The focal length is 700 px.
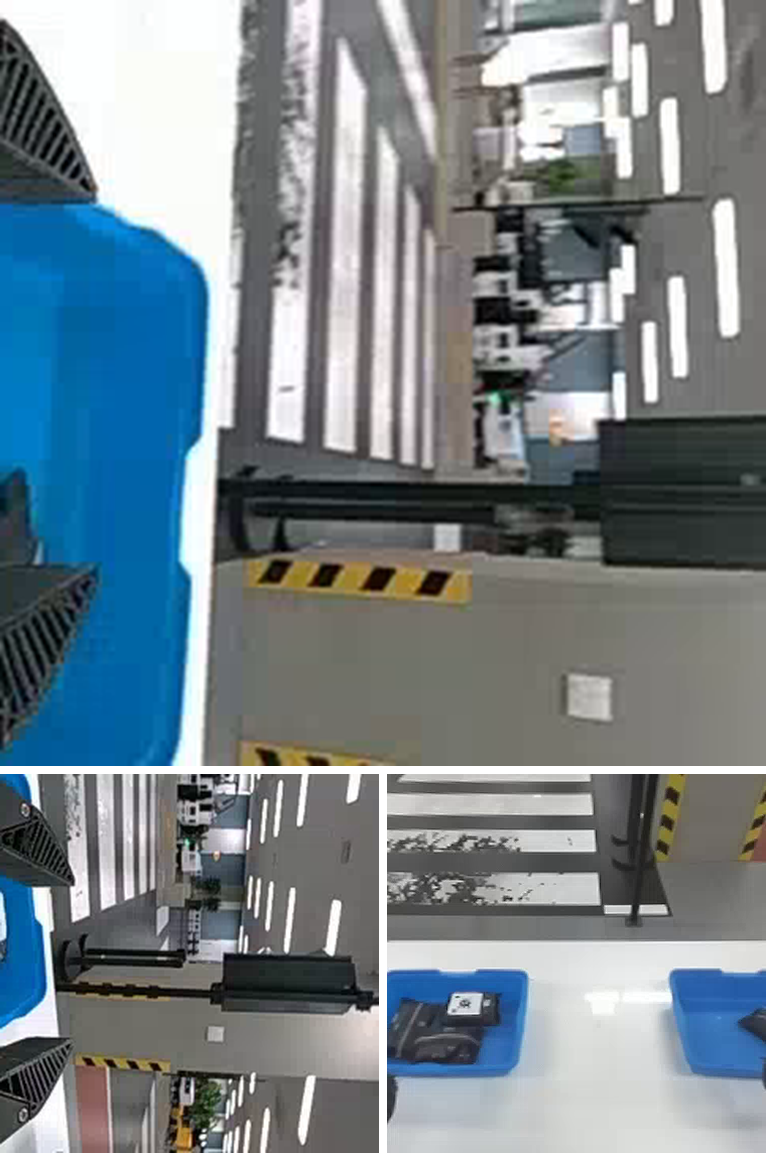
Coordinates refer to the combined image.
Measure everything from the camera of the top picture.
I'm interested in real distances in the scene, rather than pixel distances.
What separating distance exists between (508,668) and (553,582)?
311 millimetres

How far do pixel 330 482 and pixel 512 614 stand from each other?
93.9 centimetres

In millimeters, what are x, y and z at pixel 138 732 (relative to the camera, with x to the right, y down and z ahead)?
(-148, 212, 410)

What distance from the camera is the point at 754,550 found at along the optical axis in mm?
1558

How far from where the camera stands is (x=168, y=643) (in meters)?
0.425

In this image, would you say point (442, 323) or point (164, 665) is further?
point (442, 323)

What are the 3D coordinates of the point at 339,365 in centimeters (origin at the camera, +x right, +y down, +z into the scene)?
(-23.6, -9.3, 368.4)

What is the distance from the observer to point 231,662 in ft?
7.720

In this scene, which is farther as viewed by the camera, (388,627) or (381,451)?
(381,451)

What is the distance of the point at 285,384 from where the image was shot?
2.917m

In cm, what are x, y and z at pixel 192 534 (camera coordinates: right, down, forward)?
(-16.6, 13.2, 59.3)

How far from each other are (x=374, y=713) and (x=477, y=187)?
275.83 inches

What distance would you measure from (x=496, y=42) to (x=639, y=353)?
13.629ft

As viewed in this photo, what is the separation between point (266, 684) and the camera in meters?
2.414

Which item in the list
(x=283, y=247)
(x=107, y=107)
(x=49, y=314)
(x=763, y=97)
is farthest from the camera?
(x=763, y=97)

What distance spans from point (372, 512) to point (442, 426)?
16.271 ft

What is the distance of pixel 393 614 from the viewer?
92.81 inches

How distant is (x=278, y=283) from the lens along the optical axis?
9.411 ft

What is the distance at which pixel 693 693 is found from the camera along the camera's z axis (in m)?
2.127

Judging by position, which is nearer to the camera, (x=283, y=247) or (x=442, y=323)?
(x=283, y=247)

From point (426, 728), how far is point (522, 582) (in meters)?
0.575

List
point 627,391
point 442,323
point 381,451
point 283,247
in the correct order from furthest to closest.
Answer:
point 627,391 > point 442,323 > point 381,451 > point 283,247

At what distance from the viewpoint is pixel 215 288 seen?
0.644 metres
